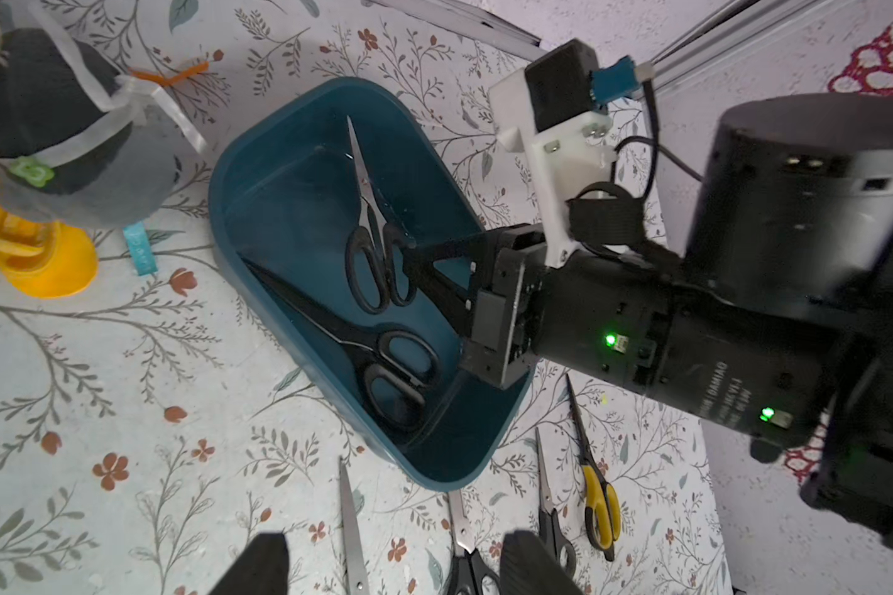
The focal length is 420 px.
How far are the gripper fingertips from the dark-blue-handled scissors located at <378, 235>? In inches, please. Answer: 8 inches
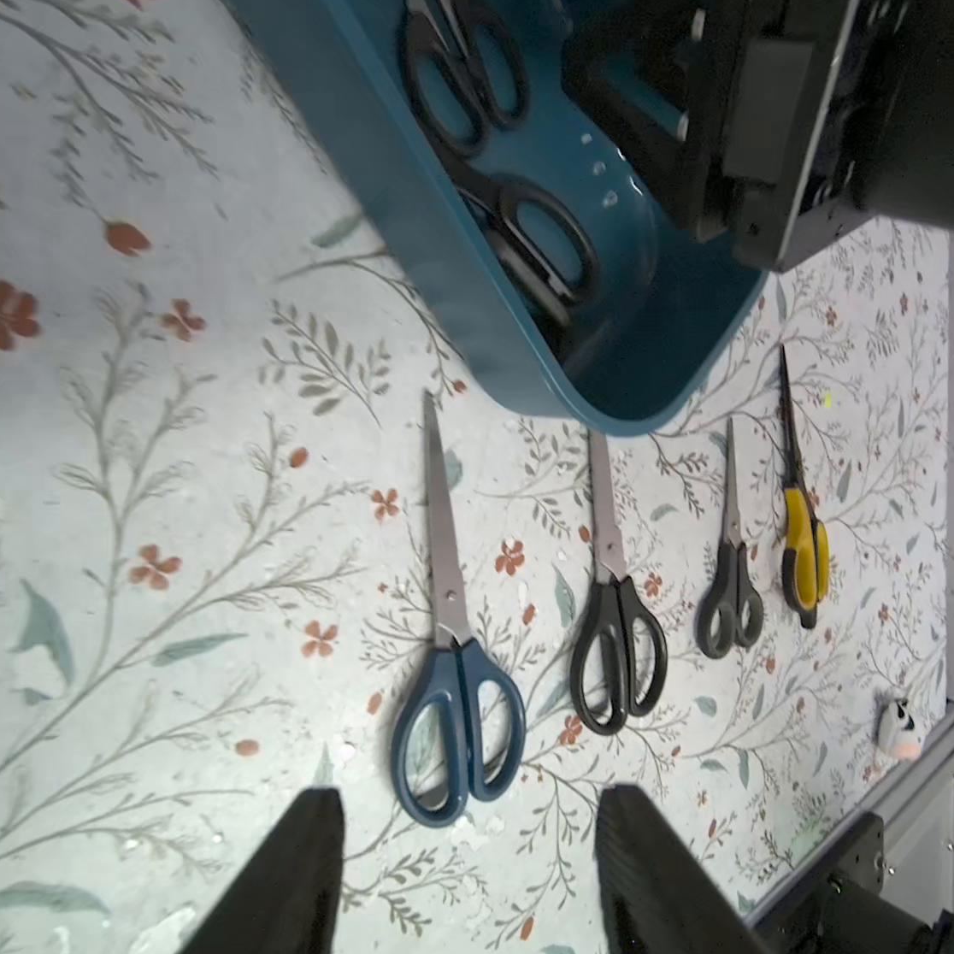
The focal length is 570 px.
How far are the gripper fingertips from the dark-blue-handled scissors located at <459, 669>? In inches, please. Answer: 6 inches
